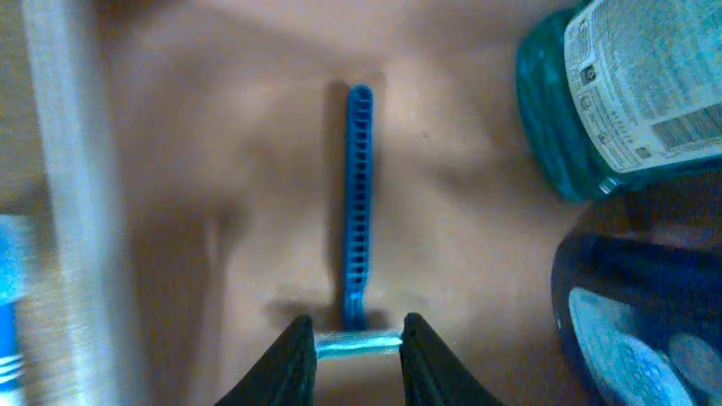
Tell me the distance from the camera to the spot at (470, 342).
0.168 metres
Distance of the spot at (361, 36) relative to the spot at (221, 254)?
0.122 metres
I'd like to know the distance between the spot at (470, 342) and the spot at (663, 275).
0.080 metres
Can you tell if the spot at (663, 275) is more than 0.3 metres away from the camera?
nope
